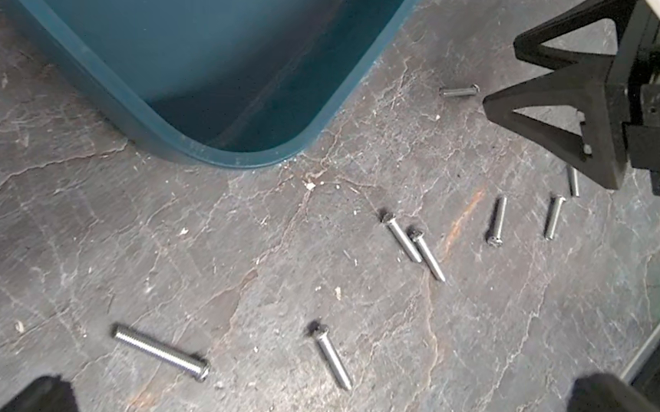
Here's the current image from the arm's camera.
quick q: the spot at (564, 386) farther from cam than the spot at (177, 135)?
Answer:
yep
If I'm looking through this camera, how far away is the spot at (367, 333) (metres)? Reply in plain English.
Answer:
The spot at (367, 333) sits about 0.29 meters away.
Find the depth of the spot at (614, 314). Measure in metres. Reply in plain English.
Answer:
0.41 meters or so.
